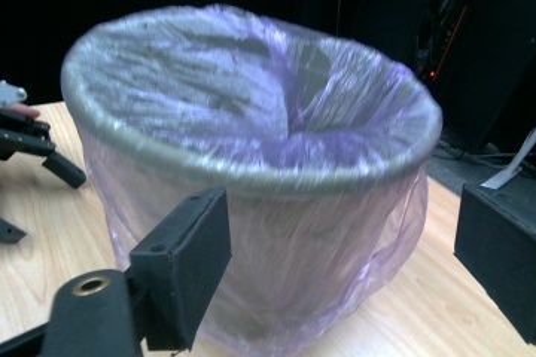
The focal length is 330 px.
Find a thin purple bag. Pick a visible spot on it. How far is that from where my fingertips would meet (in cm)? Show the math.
Where the fingertips would meet: pixel (340, 197), depth ≈ 11.2 cm
Thin purple bag: pixel (298, 112), depth ≈ 26.2 cm
Forward = object depth - fingertip depth = 26.2 - 11.2 = 15.0 cm
Right of the fingertips ≈ -2.2 cm
Down from the fingertips ≈ -6.0 cm
Distance = sqrt(forward^2 + right^2 + down^2) = sqrt(15.0^2 + (-2.2)^2 + (-6.0)^2) = 16.3 cm
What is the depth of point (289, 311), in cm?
20.8
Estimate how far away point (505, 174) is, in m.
1.737
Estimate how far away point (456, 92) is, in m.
1.860
